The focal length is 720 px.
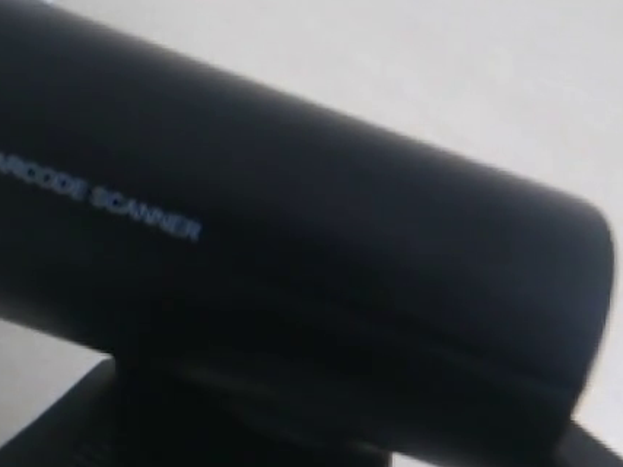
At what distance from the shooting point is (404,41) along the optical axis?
8.58 inches

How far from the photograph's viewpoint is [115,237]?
7.0cm

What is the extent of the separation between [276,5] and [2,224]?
0.15m

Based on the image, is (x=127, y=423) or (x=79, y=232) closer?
(x=79, y=232)

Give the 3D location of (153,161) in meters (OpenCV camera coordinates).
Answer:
(-0.016, -0.007, 0.071)

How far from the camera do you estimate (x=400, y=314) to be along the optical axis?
7.3cm

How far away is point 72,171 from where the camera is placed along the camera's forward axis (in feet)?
0.23

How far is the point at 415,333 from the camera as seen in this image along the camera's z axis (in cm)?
7.3

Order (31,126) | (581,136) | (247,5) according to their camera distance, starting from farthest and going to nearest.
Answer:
(581,136) → (247,5) → (31,126)

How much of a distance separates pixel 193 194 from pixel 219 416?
0.03 meters

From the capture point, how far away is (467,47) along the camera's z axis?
22.3 cm

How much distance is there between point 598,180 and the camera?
9.09 inches

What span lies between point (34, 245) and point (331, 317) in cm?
3.0

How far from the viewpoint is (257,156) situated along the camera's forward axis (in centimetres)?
7.3

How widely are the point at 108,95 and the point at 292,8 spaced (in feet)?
0.49

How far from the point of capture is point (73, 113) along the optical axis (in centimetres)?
7.0

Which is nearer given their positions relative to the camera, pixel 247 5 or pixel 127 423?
pixel 127 423

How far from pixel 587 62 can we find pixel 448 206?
0.18 metres

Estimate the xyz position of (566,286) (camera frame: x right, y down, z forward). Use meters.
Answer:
(0.026, 0.006, 0.076)

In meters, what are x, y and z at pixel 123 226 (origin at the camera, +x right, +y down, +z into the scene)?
(-0.018, -0.001, 0.070)

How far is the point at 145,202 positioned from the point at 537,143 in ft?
0.59

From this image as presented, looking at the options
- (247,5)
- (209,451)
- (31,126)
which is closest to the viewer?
(31,126)

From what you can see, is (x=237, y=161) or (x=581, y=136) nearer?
(x=237, y=161)
